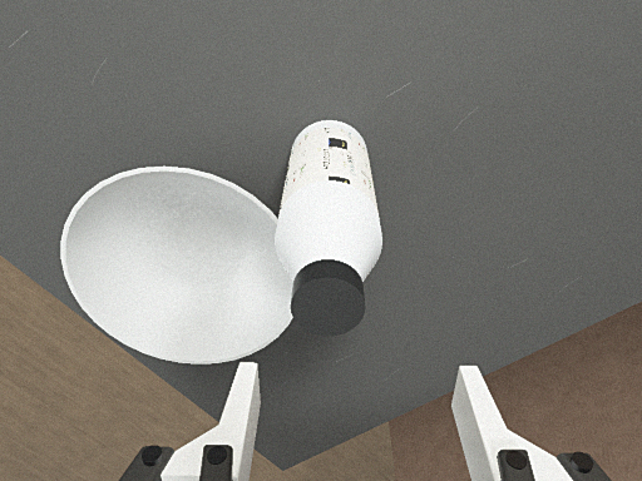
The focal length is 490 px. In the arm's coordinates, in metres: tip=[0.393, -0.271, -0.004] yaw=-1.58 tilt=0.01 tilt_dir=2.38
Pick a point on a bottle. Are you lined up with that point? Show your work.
Bottle: at (329, 227)
Spot straight below the gripper: (349, 253)
Error right in the picture ~ -0.009 m
Error up in the picture ~ 0.007 m
Picture right, in the arm's axes = (cos(yaw), sin(yaw)) = (cos(-1.58), sin(-1.58)) = (-0.009, -1.000)
Picture up, in the arm's axes = (-sin(yaw), cos(yaw)) = (1.000, -0.009)
Move = error right * picture right + error up * picture up = -0.009 * (-0.009, -1.000) + 0.007 * (1.000, -0.009) = (0.007, 0.009) m
New position = tip + move = (0.393, -0.271) + (0.007, 0.009) = (0.400, -0.262) m
Distance to move = sqrt(0.007**2 + 0.009**2) = 0.011 m
Lined up (within 0.02 m)? 0.011 < 0.02, so yes
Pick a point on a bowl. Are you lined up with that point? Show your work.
Bowl: at (177, 264)
Spot straight below the gripper: (349, 253)
Error right in the picture ~ -0.125 m
Error up in the picture ~ -0.099 m
Picture right, in the arm's axes = (cos(yaw), sin(yaw)) = (cos(-1.58), sin(-1.58)) = (-0.009, -1.000)
Picture up, in the arm's axes = (-sin(yaw), cos(yaw)) = (1.000, -0.009)
Move = error right * picture right + error up * picture up = -0.125 * (-0.009, -1.000) + (-0.099) * (1.000, -0.009) = (-0.098, 0.126) m
New position = tip + move = (0.393, -0.271) + (-0.098, 0.126) = (0.295, -0.145) m
Distance to move = sqrt((-0.098)**2 + 0.126**2) = 0.160 m
Lined up (within 0.02 m)? 0.160 >= 0.02, so no
